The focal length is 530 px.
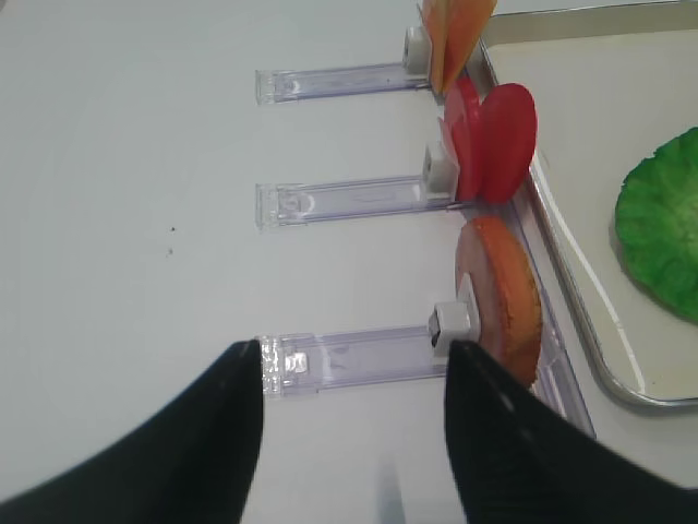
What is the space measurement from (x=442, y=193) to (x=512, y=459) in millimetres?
304

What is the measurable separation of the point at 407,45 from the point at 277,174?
0.158 metres

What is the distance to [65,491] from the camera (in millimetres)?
62

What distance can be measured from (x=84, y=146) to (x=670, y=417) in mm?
459

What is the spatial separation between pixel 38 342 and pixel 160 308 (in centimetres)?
8.0

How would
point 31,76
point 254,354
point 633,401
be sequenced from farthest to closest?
point 31,76 → point 633,401 → point 254,354

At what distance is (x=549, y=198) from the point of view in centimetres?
38.0

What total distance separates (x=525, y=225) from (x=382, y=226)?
98mm

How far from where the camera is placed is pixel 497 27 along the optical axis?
47.9 cm

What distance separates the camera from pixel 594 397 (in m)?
0.296

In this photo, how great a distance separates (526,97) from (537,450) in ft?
0.876

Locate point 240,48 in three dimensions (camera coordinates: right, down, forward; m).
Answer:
(-0.105, -0.181, 0.514)

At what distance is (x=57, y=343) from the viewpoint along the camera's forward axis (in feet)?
1.152

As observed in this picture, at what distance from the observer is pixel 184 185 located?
16.57 inches

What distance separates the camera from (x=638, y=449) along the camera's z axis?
279mm

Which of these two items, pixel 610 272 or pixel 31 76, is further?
pixel 31 76

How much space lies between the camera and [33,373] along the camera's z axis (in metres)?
0.340

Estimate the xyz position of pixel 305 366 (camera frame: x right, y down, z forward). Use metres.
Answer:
(-0.027, 0.079, 0.328)

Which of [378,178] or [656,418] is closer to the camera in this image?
[656,418]

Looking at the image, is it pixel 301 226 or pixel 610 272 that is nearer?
pixel 610 272

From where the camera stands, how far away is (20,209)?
41.8 centimetres

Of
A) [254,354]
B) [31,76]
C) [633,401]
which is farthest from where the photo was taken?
[31,76]

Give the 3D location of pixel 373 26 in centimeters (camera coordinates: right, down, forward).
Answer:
(2.3, -20.6, 52.5)
